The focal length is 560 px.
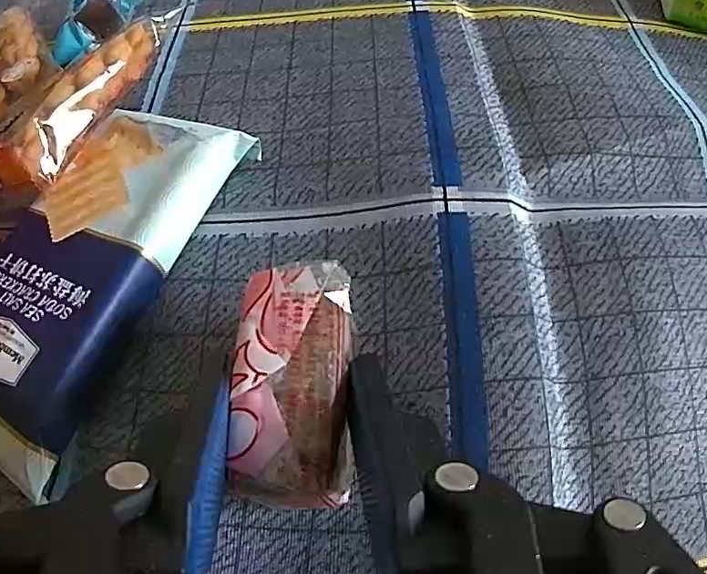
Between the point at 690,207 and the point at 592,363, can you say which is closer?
the point at 592,363

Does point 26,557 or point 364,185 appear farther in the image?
point 364,185

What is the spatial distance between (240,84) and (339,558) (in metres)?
0.163

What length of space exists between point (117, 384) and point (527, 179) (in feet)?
0.436

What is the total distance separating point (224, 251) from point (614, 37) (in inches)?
7.19

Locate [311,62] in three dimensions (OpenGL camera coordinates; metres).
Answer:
(-0.015, 0.084, -0.199)

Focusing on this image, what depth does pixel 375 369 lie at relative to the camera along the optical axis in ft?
0.362

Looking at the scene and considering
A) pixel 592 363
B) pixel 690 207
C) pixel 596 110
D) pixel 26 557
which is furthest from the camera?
pixel 596 110

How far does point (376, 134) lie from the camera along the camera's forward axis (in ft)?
0.580

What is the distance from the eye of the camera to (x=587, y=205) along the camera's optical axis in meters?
0.159

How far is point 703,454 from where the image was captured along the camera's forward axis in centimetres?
12.2

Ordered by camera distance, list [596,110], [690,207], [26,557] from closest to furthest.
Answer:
1. [26,557]
2. [690,207]
3. [596,110]

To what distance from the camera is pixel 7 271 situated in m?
0.140

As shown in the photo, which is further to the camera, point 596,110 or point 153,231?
point 596,110

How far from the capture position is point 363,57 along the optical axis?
0.198 metres

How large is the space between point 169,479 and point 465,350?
3.28 inches

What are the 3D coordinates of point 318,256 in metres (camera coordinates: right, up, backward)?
(-0.010, 0.008, -0.156)

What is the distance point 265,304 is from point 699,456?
0.118m

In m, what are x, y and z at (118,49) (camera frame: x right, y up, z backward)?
(-0.080, 0.081, -0.167)

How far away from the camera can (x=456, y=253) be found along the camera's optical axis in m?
0.152

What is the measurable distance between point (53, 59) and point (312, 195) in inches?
4.98

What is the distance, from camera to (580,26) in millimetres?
207

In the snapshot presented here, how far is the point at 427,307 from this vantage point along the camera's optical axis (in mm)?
145
